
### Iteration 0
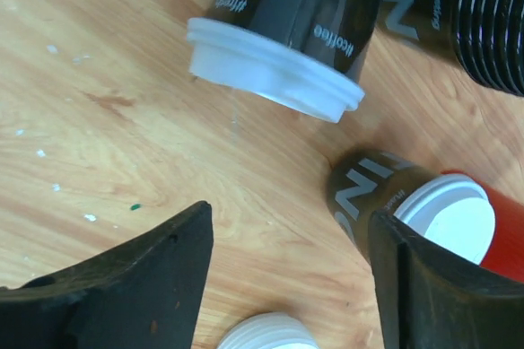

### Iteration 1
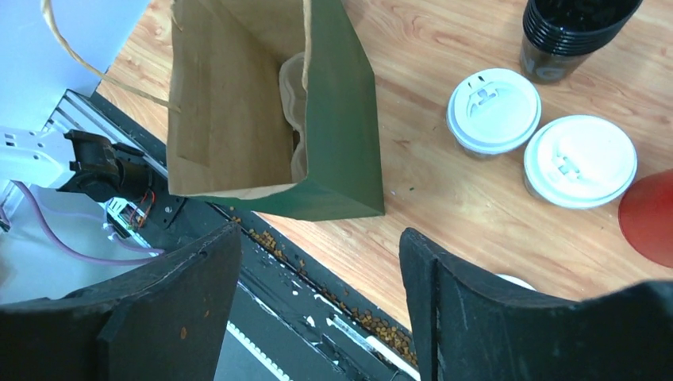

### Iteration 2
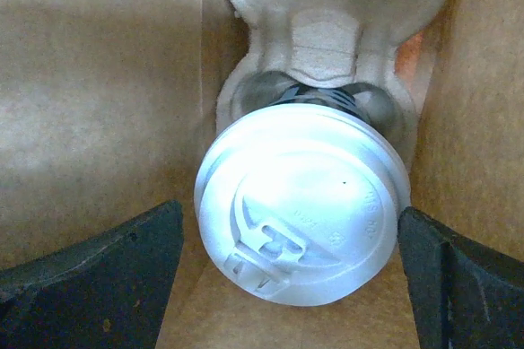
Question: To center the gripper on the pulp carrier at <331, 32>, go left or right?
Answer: right

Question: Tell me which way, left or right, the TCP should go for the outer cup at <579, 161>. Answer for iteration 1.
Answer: right

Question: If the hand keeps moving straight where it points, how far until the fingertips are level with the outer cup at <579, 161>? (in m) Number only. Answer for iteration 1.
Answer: 0.139

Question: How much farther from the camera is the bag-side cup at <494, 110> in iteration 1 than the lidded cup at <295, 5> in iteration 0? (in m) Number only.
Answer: 0.197

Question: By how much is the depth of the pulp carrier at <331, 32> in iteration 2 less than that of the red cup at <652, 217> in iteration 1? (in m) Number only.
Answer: 0.133

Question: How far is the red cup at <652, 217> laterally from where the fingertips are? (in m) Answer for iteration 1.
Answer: 0.311 to the right

